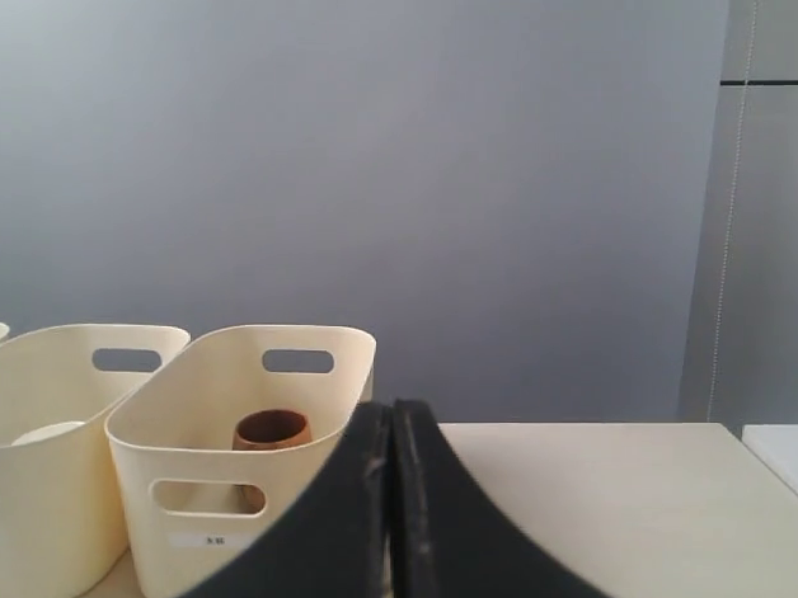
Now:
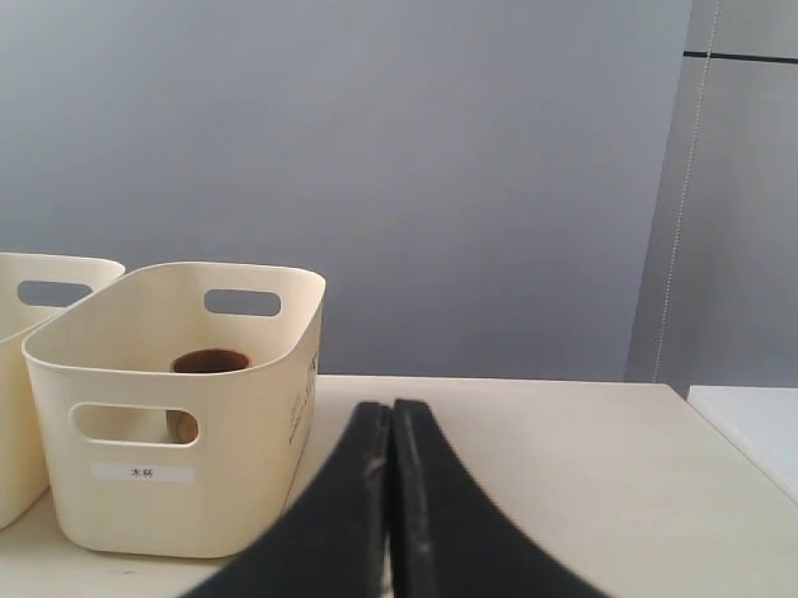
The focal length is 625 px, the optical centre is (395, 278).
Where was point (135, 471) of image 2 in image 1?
[208, 540]
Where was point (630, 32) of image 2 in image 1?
[664, 71]
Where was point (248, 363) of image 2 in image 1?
[306, 424]
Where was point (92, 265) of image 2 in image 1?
[159, 333]
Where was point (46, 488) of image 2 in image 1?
[126, 550]
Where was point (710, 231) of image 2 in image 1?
[759, 261]
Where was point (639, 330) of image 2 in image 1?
[691, 363]
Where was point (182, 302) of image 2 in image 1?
[242, 364]
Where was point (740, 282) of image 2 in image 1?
[793, 311]
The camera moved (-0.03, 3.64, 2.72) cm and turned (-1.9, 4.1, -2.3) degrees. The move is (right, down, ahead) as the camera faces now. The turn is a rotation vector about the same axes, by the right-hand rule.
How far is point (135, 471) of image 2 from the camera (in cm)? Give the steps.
Match in image 1: (208, 540)
Lens distortion: small
Without the rotation = (208, 540) rotated by (1.9, -4.1, 2.3) degrees = (151, 513)
Disparity in y = 513 - 471 = 42 px
Pixels from centre = 513 - 278 = 235 px
Depth = (focal length × move down - pixels from centre × move ahead) / disparity = (625 × 3.64 - 235 × 2.72) / 42 = (2275 - 639.2) / 42 = 1635.8 / 42 = 38.9 cm
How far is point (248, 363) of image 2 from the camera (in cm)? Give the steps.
Match in image 1: (306, 424)
Lens distortion: small
Without the rotation = (306, 424) rotated by (1.9, -4.1, 2.3) degrees = (255, 399)
Disparity in y = 399 - 363 = 36 px
Pixels from centre = 399 - 278 = 121 px
Depth = (focal length × move down - pixels from centre × move ahead) / disparity = (625 × 3.64 - 121 × 2.72) / 36 = (2275 - 329.12) / 36 = 1945.88 / 36 = 54.1 cm
